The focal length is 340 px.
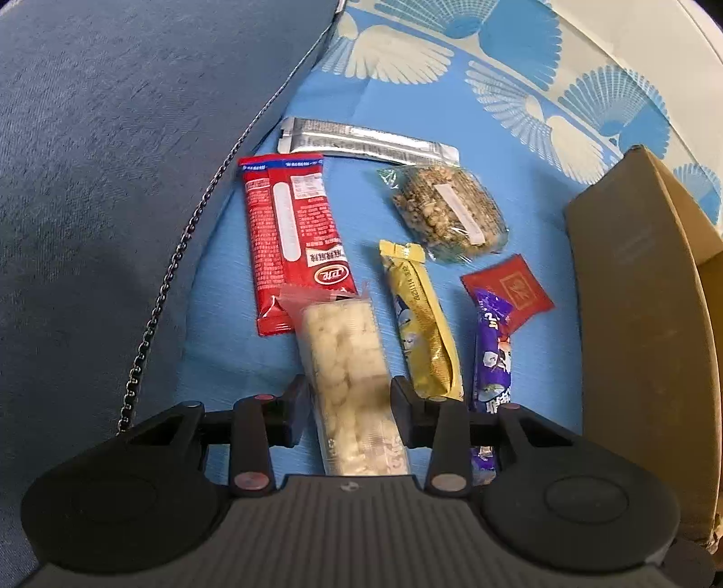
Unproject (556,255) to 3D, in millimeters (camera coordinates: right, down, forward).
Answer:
(201, -46, 286)

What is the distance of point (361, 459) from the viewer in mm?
138

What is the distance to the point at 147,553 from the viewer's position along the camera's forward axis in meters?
0.035

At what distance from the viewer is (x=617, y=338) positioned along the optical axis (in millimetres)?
212

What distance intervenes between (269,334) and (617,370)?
0.264m

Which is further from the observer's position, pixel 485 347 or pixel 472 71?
pixel 472 71

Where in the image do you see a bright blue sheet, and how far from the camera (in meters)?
(533,267), 0.270 meters

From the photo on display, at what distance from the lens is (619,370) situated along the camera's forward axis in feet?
0.657

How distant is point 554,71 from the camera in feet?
1.125

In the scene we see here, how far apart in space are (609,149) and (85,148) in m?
0.672

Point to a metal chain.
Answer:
(181, 253)

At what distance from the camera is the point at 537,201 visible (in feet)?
1.021

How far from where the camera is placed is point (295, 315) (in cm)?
19.2

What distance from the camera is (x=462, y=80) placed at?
0.377m

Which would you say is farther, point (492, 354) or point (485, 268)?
point (485, 268)

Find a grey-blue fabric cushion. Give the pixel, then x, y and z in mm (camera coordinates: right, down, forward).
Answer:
[113, 158], at (-82, -49, 86)

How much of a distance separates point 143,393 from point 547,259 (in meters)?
0.332

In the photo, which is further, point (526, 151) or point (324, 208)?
point (526, 151)

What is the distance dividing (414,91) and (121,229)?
1.188ft

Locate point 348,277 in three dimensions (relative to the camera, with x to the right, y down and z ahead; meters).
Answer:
(-0.002, -0.015, 0.208)
